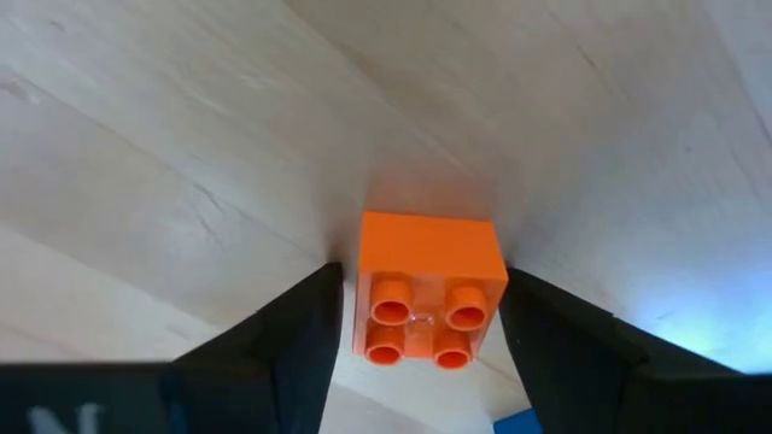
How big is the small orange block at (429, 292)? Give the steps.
Physical span ≈ 3.2 cm
Edge pixels: (358, 286), (499, 298)
Span in the image = sqrt((499 - 358)^2 + (298 - 286)^2) = 142 px
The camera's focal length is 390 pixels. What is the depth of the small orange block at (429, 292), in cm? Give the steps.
Distance from the camera = focal length * physical span / span in the image = 390 * 3.2 / 142 = 8.8 cm
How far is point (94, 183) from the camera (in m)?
0.095
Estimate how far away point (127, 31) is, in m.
0.075
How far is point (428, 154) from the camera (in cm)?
9.0
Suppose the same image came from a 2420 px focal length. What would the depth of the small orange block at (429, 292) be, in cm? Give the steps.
Distance from the camera = focal length * physical span / span in the image = 2420 * 3.2 / 142 = 54.5 cm
